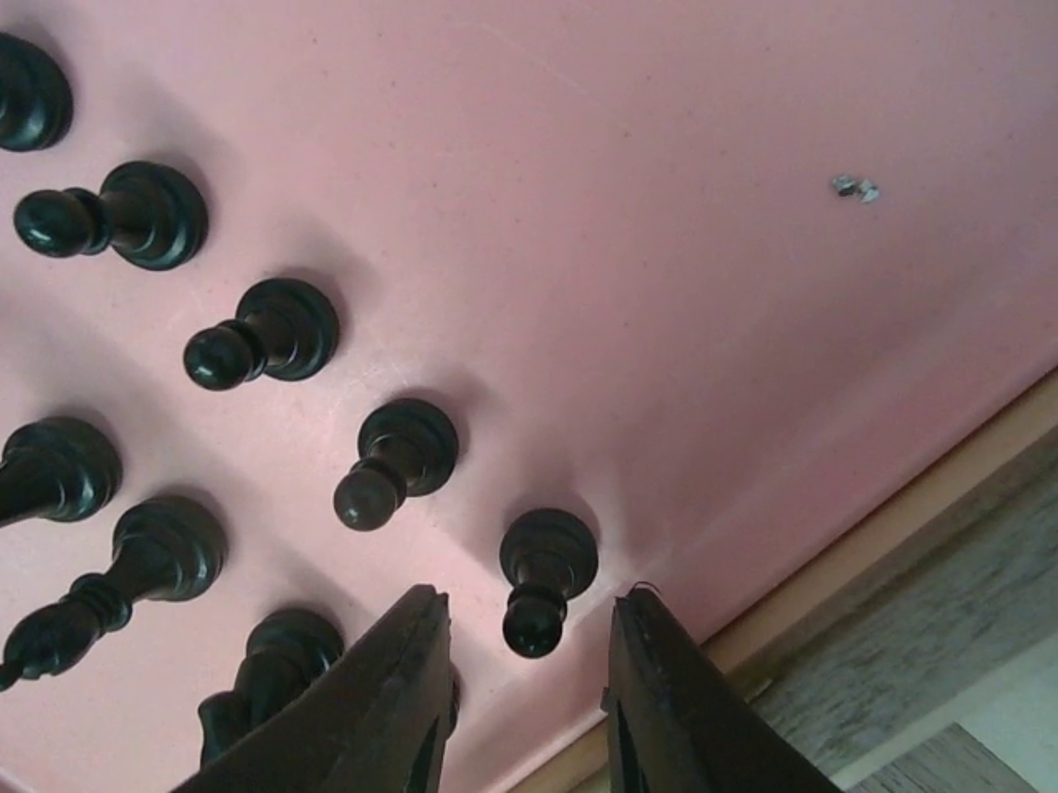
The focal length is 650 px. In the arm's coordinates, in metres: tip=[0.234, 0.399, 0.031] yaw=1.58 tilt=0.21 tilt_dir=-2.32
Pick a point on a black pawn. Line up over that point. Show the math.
Black pawn: at (409, 441)
Spot straight below the gripper: (537, 624)
Offset right in the picture: about -0.021 m
Offset up in the picture: about 0.024 m
Picture right, in the arm's axes = (cos(yaw), sin(yaw)) = (cos(1.58), sin(1.58)) = (-0.009, 1.000)
Picture up, in the arm's axes = (-sin(yaw), cos(yaw)) = (-1.000, -0.009)
Move = offset right * picture right + offset up * picture up = -0.021 * (-0.009, 1.000) + 0.024 * (-1.000, -0.009) = (-0.024, -0.021) m
New position = tip + move = (0.234, 0.399) + (-0.024, -0.021) = (0.210, 0.378) m
Length of the move = sqrt((-0.024)^2 + (-0.021)^2) = 0.032 m
Lined up to begin with (within 0.02 m)? 0.032 >= 0.02, so no
